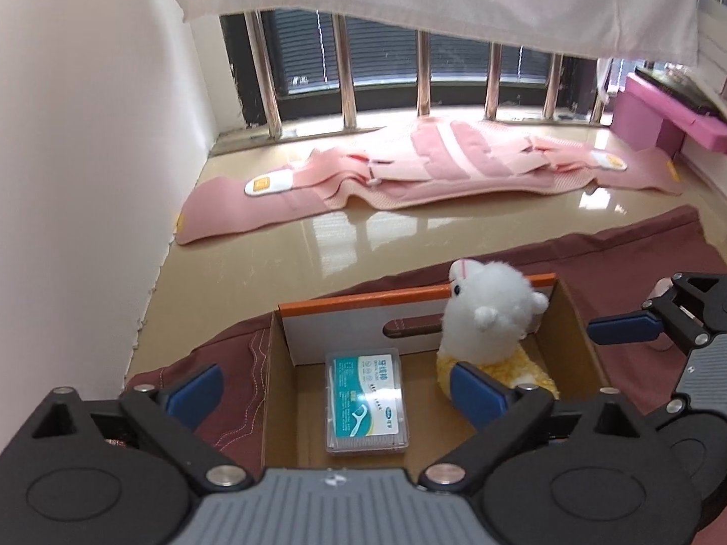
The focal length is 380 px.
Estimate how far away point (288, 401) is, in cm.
26.7
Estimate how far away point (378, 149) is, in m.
0.554
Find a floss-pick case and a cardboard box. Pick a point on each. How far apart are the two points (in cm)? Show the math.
Floss-pick case: at (368, 405), depth: about 25.5 cm
Cardboard box: at (280, 378), depth: about 25.8 cm
Offset across the image: about 6.5 cm
Depth offset = 25.8 - 25.5 = 0.3 cm
Distance = sqrt(offset across the image^2 + depth offset^2) = sqrt(6.5^2 + 0.3^2) = 6.5 cm
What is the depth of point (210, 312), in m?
0.379
